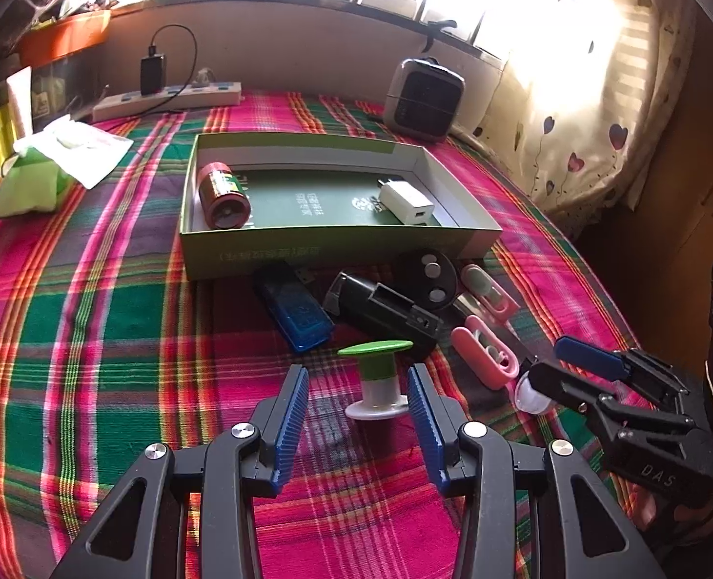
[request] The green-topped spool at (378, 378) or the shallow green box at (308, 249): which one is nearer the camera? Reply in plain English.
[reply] The green-topped spool.
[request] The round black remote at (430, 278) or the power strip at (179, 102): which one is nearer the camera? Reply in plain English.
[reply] The round black remote.
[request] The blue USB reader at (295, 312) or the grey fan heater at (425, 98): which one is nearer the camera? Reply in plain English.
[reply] The blue USB reader.
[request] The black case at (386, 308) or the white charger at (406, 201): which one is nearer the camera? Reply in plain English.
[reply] The black case.
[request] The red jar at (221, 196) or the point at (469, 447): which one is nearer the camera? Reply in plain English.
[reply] The point at (469, 447).
